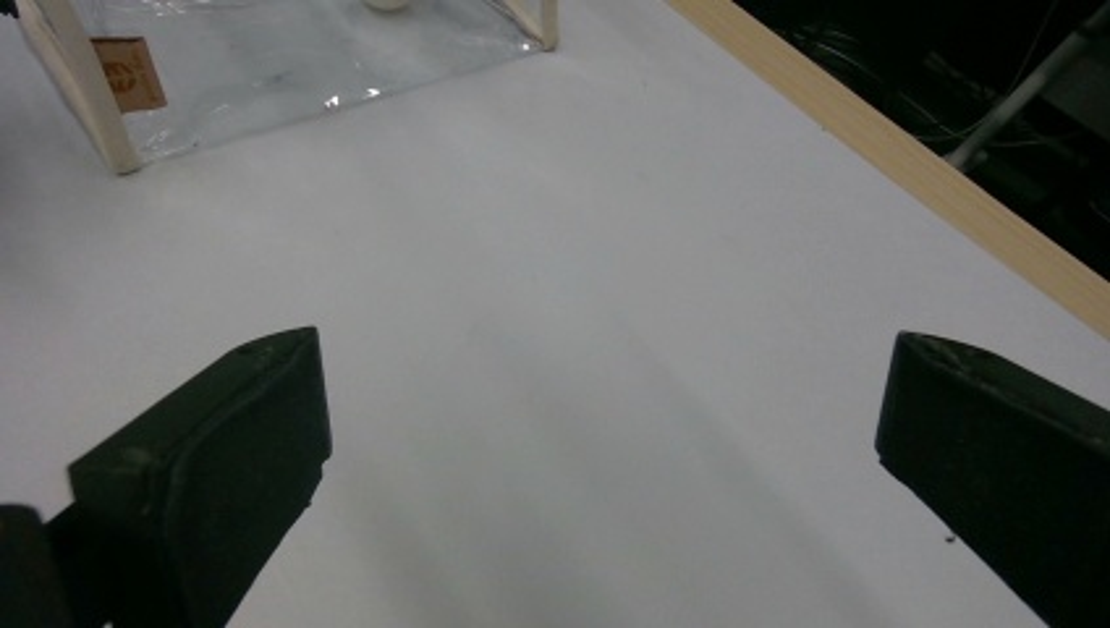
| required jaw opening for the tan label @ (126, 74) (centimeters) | 2 |
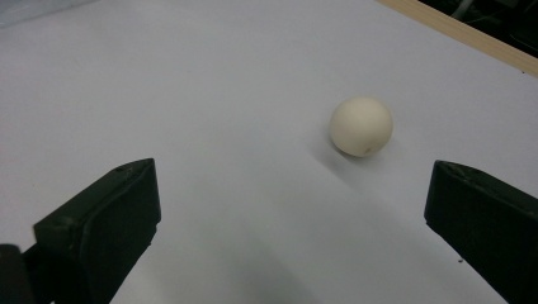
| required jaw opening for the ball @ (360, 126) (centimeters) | 4 |
